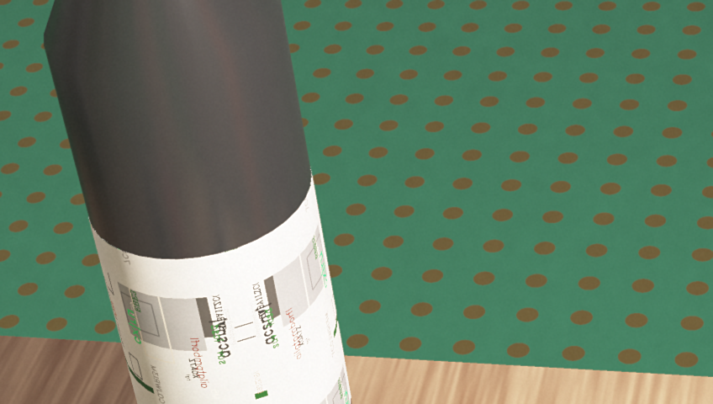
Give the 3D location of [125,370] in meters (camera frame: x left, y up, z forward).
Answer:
(0.109, -0.079, 0.916)

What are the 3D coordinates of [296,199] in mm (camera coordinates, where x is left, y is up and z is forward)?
(23, 1, 733)

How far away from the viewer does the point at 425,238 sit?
6.773 feet

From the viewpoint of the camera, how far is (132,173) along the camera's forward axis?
70.0 cm

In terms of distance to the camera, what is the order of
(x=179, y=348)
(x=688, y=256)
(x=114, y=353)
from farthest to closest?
1. (x=688, y=256)
2. (x=114, y=353)
3. (x=179, y=348)

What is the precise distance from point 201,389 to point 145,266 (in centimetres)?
6.1

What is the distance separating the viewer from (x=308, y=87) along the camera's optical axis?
233.8 centimetres

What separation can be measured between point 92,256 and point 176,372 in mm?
1379

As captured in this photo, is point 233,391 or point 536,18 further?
point 536,18

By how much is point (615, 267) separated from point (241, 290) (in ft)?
4.231

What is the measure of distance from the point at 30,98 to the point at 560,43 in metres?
0.655

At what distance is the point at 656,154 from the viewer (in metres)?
2.133

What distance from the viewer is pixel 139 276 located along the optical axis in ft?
2.400

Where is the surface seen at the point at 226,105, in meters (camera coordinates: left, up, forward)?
(0.046, 0.034, 0.687)

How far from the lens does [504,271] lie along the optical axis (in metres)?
2.002

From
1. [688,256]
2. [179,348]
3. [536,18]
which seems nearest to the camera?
[179,348]

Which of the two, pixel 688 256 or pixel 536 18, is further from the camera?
pixel 536 18

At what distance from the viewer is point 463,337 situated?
1924 millimetres

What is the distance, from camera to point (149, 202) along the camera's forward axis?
2.315 ft

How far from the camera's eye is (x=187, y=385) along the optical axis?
758 millimetres

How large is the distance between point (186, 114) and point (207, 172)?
2.6cm

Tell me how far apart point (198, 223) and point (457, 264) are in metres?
1.322

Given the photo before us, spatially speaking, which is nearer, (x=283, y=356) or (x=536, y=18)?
(x=283, y=356)
